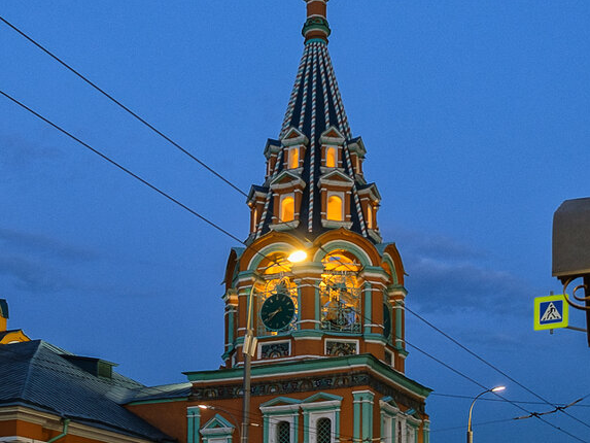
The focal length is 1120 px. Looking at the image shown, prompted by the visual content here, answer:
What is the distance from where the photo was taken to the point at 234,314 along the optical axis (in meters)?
46.1

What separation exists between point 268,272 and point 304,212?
9.87 feet

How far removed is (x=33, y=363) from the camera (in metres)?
41.7

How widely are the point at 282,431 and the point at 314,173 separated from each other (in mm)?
10880

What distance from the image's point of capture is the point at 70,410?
38868mm

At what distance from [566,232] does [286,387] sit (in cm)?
3503

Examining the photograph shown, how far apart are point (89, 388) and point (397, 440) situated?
12.2m

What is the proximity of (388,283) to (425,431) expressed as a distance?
6.72 m

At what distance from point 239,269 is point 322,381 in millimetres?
6481

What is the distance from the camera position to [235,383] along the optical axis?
144 feet

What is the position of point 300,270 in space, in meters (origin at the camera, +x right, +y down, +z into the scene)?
(0.20, 1.93, 44.35)

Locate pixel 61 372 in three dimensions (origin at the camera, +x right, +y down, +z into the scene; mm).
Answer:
(-9022, 5821, 43093)

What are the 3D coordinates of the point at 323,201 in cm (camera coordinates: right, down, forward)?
(118, -82, 4610)

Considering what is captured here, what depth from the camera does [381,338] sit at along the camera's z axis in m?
44.3

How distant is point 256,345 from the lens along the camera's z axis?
44.5 m

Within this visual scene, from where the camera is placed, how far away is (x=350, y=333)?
144 feet

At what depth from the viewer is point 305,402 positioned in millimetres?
41957

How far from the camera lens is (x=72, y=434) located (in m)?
38.1
